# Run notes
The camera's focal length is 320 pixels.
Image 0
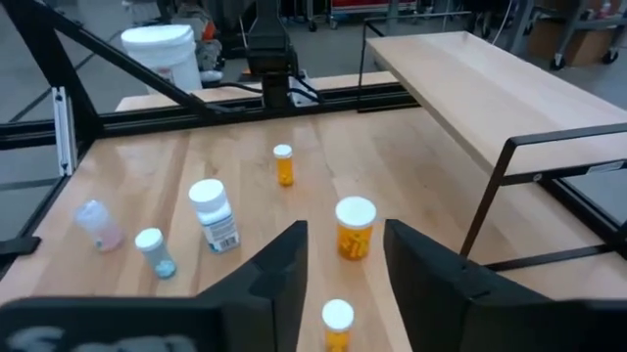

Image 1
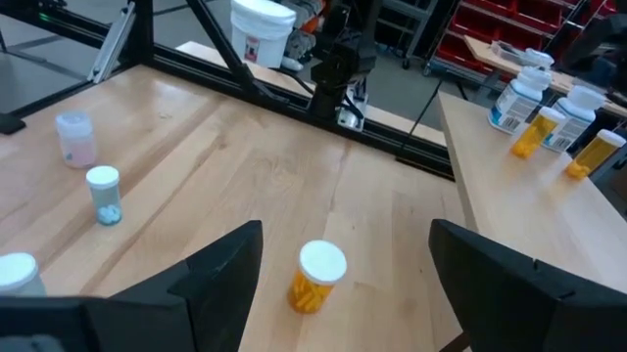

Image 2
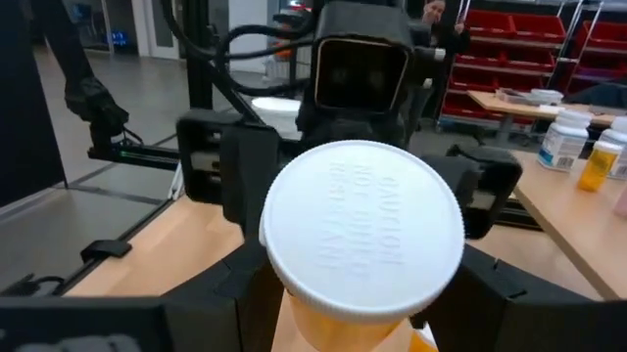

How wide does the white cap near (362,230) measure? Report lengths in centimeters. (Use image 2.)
4.2 cm
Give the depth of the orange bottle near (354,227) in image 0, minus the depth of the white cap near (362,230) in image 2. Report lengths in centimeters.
26.9 cm
